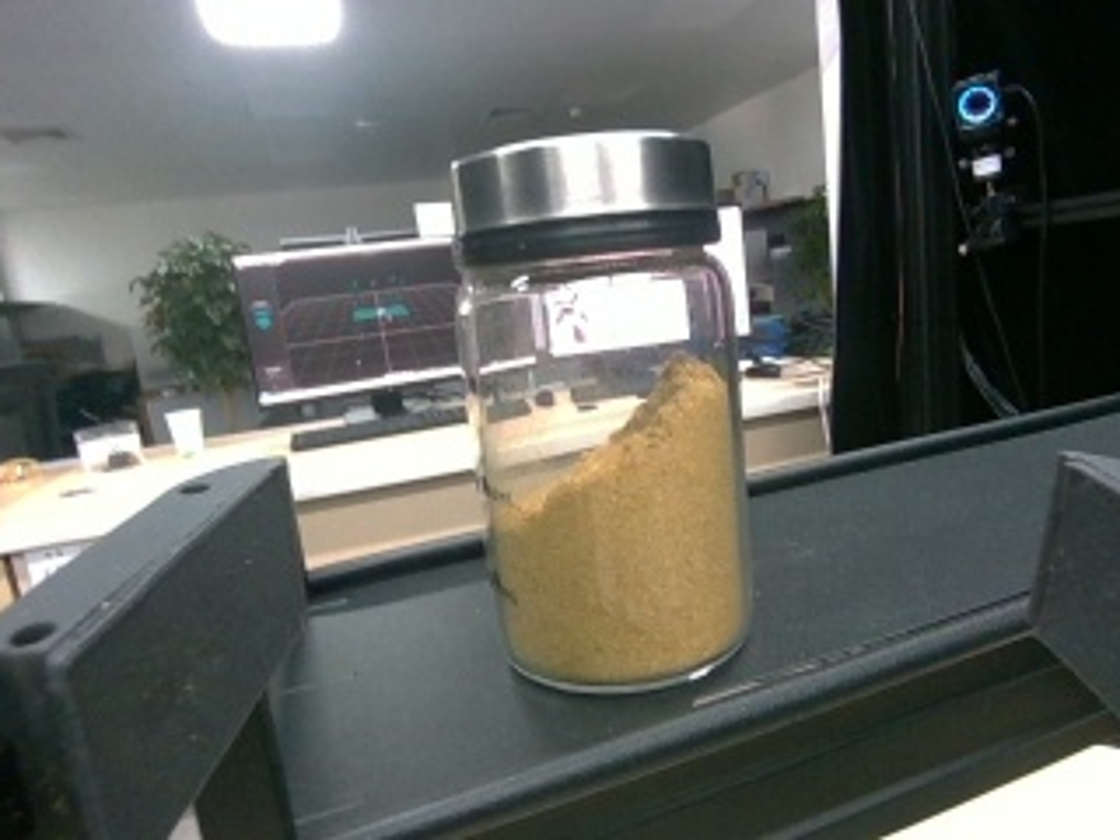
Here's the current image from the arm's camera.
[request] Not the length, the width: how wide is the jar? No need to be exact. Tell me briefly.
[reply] Somewhere near 0.06 meters.
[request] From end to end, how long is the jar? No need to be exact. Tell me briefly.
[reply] My estimate is 0.11 meters.
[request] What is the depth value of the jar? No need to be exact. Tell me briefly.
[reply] Approximately 0.15 meters.
